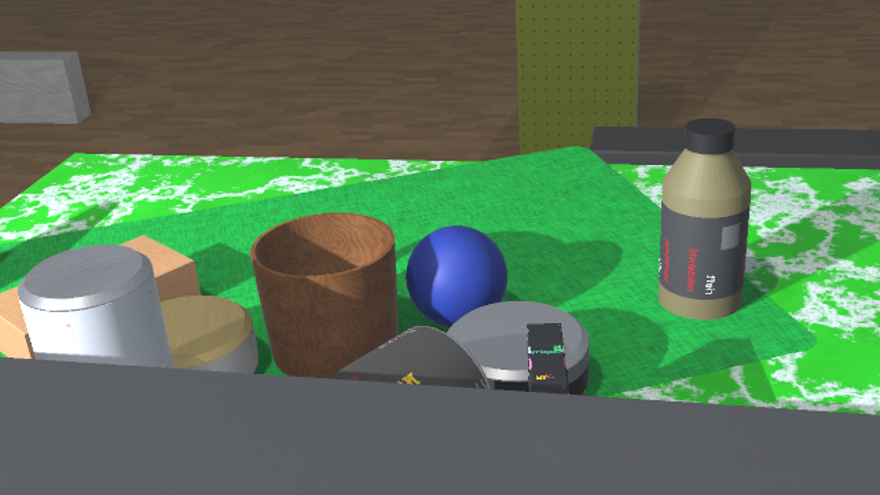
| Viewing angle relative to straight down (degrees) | 63 degrees |
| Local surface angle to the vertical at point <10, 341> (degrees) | 0 degrees |
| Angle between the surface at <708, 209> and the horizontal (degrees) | 90 degrees |
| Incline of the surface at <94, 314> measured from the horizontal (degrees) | 89 degrees |
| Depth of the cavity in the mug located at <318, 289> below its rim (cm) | 7.2 centimeters |
